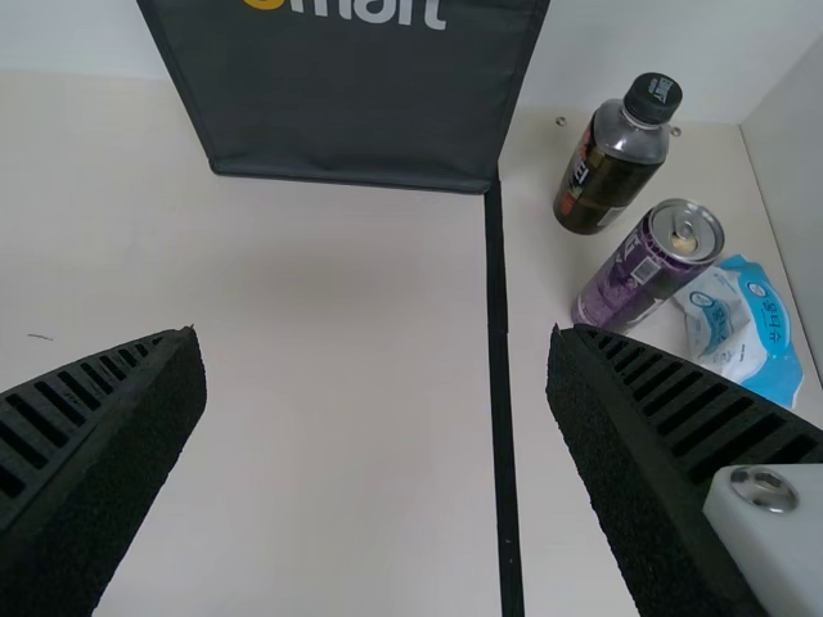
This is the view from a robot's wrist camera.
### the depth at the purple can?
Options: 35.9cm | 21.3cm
35.9cm

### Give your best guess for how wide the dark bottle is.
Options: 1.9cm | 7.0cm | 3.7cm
7.0cm

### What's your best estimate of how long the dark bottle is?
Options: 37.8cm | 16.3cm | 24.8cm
16.3cm

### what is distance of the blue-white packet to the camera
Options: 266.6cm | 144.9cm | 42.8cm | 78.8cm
42.8cm

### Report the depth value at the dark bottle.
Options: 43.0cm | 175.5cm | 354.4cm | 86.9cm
43.0cm

